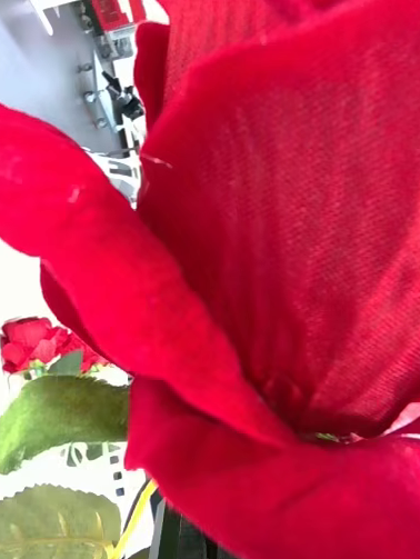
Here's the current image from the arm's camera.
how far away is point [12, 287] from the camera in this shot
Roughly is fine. 0.7 meters
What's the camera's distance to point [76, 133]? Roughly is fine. 4.2 meters
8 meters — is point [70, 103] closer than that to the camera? yes
